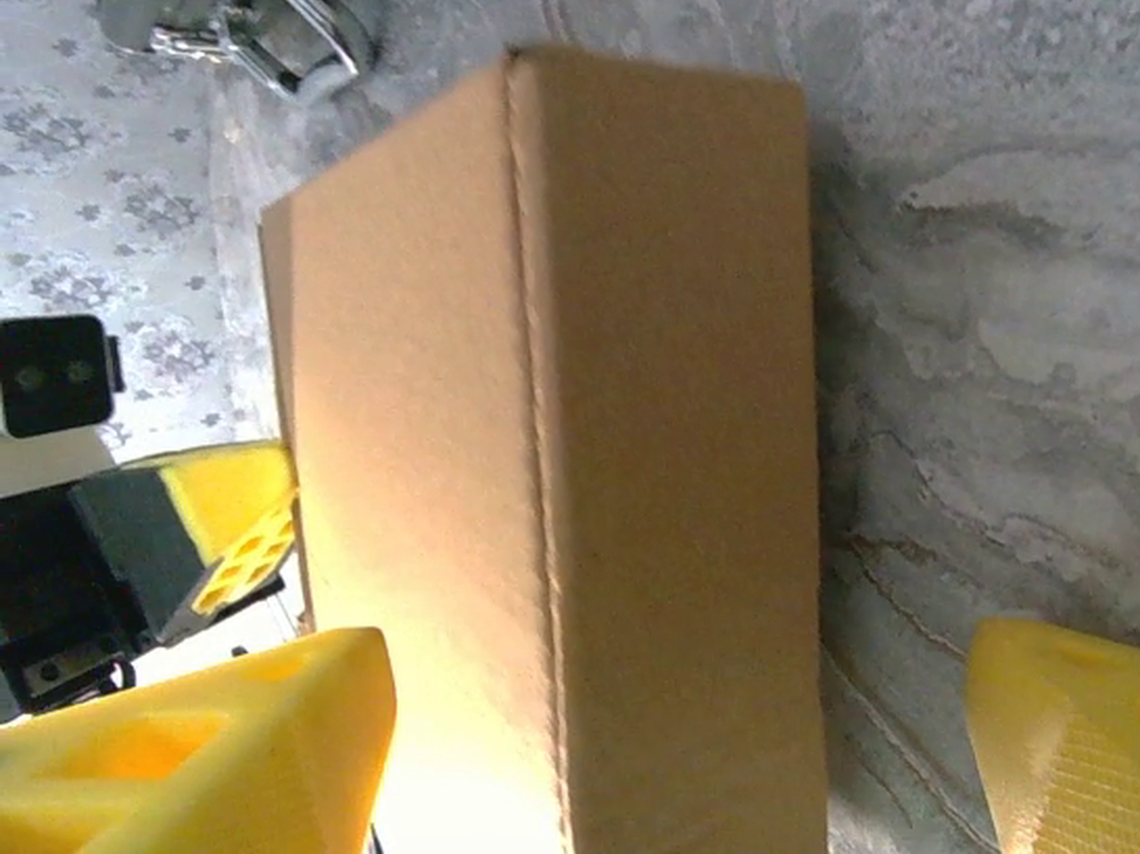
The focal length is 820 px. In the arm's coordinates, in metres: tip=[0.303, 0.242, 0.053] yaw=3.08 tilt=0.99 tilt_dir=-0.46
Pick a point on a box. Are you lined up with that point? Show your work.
Box: pixel (669, 374)
Going straight down, the gripper lands at: (680, 662)
Error right in the image ≈ -0.003 m
Error up in the image ≈ 0.033 m
Image right, in the arm's axes = (cos(yaw), sin(yaw)) = (cos(3.08), sin(3.08)) = (-0.998, 0.062)
Image up, in the arm's axes = (-sin(yaw), cos(yaw)) = (-0.062, -0.998)
Move = error right * image right + error up * image up = -0.003 * (-0.998, 0.062) + 0.033 * (-0.062, -0.998) = (0.001, -0.033) m
Goal = tip + move = (0.303, 0.242) + (0.001, -0.033) = (0.304, 0.209) m
Length of the move = sqrt(0.001^2 + (-0.033)^2) = 0.033 m
Lined up (within 0.02 m)? 0.033 >= 0.02, so no
